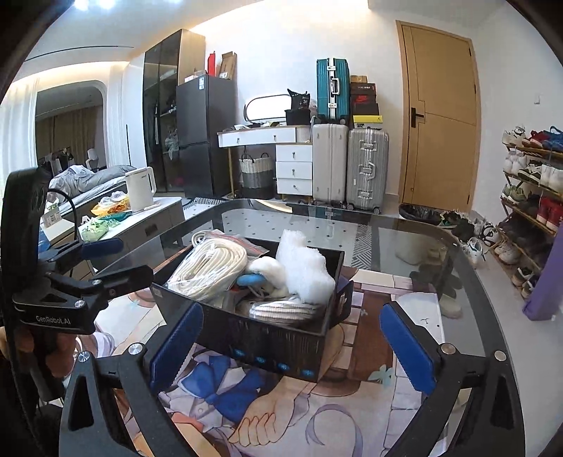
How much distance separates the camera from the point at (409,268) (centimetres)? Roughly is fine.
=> 33 cm.
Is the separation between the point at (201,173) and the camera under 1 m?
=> Nope.
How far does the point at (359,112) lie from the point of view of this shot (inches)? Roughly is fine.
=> 61 in.
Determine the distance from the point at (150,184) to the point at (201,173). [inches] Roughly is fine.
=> 51 in.
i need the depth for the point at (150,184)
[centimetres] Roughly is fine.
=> 98 cm.
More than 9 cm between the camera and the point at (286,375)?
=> Yep.
